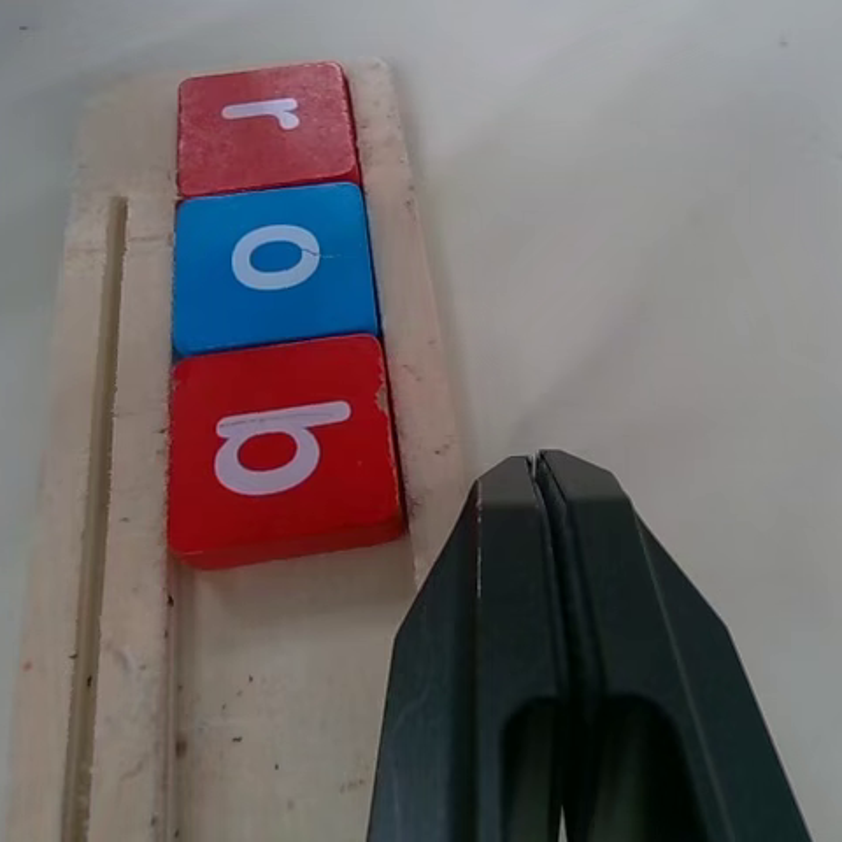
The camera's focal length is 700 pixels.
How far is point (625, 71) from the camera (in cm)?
15.6
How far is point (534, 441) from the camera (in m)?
0.112
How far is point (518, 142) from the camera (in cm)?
14.3
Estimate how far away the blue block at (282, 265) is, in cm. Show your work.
Physical size ≈ 3.2 cm
Edge pixels: (175, 278), (368, 256)
Size in pixels = √((368 − 175)² + (278 − 256)²) = 194 px
Distance from the camera = focal length × physical size ÷ size in pixels = 700 × 3.2 ÷ 194 = 11.5 cm
